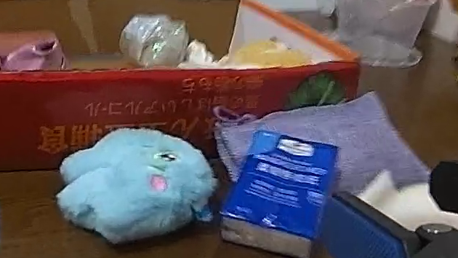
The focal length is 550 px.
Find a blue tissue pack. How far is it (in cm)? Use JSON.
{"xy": [280, 192], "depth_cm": 29.1}
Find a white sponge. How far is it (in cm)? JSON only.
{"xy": [402, 198], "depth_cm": 25.2}
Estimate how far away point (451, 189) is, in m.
0.174
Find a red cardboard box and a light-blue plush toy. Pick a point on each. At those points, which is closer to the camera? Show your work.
Red cardboard box: at (122, 118), depth ≈ 35.4 cm
Light-blue plush toy: at (137, 185), depth ≈ 28.5 cm
Depths: 28.5 < 35.4
Closer: light-blue plush toy
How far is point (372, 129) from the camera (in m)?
0.357
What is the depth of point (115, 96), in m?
0.346
